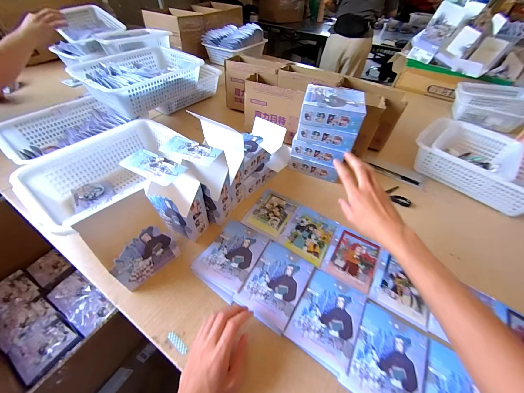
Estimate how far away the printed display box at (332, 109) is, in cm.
58.1
